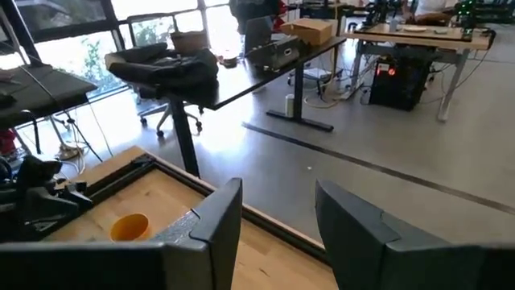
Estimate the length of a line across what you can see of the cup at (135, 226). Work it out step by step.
True size: about 7.9 cm
Endpoints: (111, 228), (150, 226)
Size in pixels = sqrt((150 - 111)^2 + (228 - 226)^2) = 39 px
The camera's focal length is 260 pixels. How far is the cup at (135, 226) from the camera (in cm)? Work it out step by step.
Depth = focal length * true size / size in pixels = 260 * 7.9 / 39 = 52.7 cm
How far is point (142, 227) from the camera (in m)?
0.56
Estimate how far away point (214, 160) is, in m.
2.22
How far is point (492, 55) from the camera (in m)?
3.88
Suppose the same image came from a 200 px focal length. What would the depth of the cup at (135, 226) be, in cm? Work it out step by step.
Depth = focal length * true size / size in pixels = 200 * 7.9 / 39 = 40.5 cm
